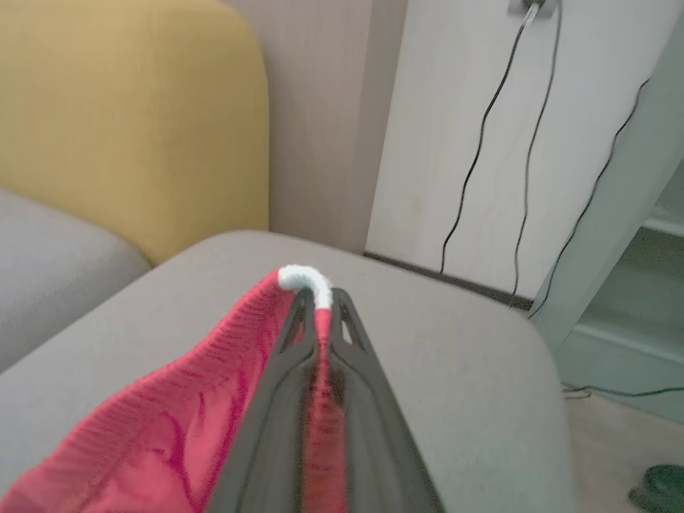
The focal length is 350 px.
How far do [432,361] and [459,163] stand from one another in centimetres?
65.3

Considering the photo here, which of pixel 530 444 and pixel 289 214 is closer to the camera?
pixel 530 444

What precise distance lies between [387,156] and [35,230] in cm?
75.2

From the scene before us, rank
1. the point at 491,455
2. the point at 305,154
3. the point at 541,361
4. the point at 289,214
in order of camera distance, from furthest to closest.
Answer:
the point at 289,214
the point at 305,154
the point at 541,361
the point at 491,455

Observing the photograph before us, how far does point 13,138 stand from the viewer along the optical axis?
54.7 centimetres

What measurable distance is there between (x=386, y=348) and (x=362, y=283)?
102 millimetres

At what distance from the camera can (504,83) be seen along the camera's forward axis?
74.7cm

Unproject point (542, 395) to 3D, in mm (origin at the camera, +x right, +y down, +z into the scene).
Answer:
(193, 134, 338)

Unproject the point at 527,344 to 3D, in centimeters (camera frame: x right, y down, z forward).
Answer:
(20.8, 9.9, 39.7)

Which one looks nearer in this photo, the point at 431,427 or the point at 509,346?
the point at 431,427

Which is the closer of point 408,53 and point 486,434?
point 486,434

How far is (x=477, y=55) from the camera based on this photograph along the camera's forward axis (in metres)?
0.75

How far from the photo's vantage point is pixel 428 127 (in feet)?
2.81

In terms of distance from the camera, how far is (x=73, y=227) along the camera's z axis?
19.20 inches

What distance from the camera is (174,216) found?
475 mm

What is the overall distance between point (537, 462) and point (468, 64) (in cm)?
76.3

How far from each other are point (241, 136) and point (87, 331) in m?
0.38

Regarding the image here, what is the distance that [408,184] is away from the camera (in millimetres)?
943

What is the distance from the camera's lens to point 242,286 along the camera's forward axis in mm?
381

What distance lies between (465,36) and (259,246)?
0.64m

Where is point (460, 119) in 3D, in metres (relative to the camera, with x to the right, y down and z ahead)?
(0.270, -0.313, 0.825)

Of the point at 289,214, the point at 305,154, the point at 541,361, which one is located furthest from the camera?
the point at 289,214

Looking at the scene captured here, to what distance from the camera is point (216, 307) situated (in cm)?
34.7
